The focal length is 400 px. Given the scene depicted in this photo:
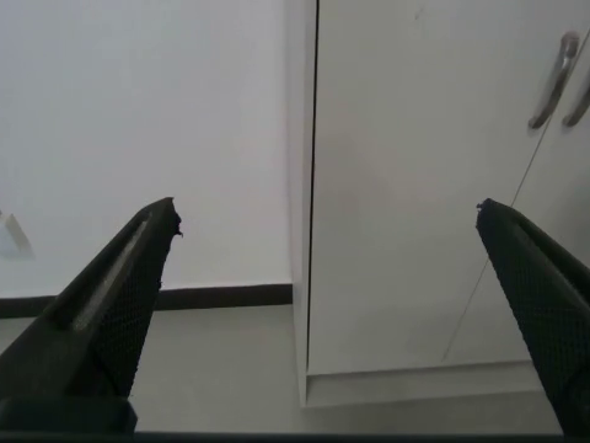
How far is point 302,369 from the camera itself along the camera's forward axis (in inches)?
25.32

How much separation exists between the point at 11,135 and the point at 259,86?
38.2cm

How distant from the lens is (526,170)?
41.4 centimetres

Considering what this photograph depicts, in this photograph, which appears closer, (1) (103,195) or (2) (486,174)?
(2) (486,174)

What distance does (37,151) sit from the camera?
62.1 centimetres

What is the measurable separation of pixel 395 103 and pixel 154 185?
1.512 ft

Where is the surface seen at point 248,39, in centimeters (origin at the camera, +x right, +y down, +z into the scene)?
(-6.3, -24.8, 55.0)

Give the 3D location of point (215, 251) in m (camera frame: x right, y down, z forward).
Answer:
(-0.154, 0.058, 0.779)

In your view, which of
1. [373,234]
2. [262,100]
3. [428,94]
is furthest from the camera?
[262,100]

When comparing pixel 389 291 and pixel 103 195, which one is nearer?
pixel 389 291

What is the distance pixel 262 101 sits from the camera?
0.60 meters

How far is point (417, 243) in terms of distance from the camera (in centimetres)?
46.5

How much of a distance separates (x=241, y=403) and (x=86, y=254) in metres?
0.40

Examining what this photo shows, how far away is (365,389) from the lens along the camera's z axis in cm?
76.2

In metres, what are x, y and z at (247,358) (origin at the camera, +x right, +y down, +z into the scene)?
(-0.095, 0.275, 0.799)

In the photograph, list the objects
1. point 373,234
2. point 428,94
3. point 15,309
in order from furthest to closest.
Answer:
point 15,309 > point 373,234 > point 428,94

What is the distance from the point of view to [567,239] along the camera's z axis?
48.4 cm

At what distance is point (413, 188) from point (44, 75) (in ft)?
1.70

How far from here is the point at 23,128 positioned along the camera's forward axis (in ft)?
1.96

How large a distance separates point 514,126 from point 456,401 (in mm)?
598

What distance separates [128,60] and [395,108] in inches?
15.58

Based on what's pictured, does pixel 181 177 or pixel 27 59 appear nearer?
pixel 27 59

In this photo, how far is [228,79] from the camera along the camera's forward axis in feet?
1.90
